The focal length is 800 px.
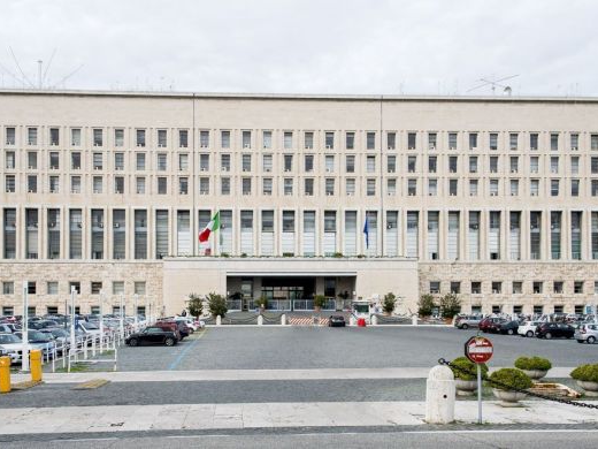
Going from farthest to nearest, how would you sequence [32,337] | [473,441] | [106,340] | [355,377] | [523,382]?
1. [106,340]
2. [32,337]
3. [355,377]
4. [523,382]
5. [473,441]

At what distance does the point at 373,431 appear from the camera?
57.5 ft

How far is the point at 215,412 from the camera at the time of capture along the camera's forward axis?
1999 cm

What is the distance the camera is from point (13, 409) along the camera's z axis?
20761 mm

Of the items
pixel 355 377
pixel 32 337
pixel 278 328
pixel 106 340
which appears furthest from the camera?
pixel 278 328

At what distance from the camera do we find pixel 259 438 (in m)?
16.7

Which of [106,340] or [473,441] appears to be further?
[106,340]

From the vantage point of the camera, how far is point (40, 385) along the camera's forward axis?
2652 centimetres

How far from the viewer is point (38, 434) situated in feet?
56.2

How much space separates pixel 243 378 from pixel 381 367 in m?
6.47

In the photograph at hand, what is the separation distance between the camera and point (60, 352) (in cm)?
4012

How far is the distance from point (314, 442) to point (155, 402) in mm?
7325

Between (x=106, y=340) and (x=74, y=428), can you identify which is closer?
(x=74, y=428)

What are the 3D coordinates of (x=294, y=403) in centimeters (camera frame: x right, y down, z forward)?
(-11, 484, 2159)

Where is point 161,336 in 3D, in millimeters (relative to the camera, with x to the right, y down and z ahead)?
(-7878, 6432, 45512)

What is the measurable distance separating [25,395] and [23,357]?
25.4 feet

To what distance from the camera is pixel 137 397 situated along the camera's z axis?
75.3 ft

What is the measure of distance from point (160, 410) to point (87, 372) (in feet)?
35.9

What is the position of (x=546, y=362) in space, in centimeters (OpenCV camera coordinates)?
(760, 422, 2477)

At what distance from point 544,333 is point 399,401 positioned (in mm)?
37460

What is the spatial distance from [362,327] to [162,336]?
33499 millimetres

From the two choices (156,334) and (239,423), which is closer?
(239,423)

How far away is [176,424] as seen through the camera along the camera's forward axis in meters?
18.3
